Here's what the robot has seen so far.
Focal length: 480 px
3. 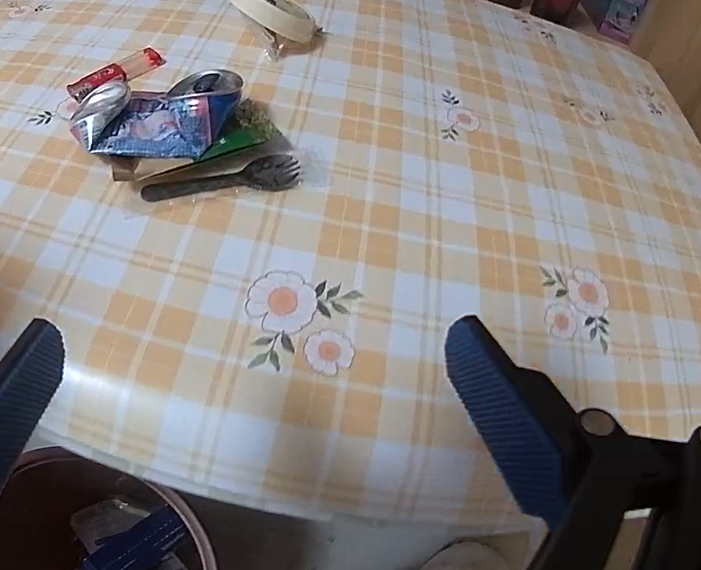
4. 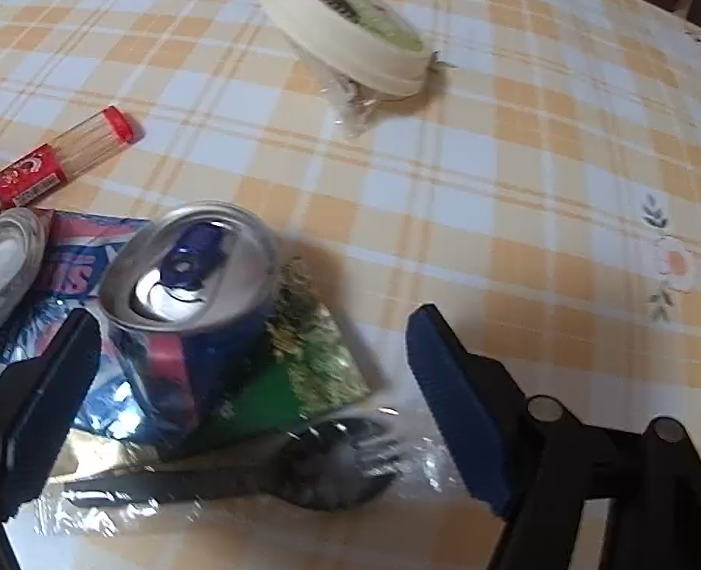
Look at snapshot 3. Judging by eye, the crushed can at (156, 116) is 0.291 m from the camera.
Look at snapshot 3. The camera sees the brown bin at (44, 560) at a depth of 0.443 m.
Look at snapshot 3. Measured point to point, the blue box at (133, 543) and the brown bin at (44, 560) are 0.203 m apart.
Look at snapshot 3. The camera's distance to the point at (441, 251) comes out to 0.305 m.
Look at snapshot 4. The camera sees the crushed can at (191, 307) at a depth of 0.120 m.
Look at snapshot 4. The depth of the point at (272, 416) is 0.132 m.
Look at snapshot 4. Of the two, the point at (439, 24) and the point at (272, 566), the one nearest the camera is the point at (272, 566).
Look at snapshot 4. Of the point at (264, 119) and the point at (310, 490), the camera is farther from the point at (264, 119).
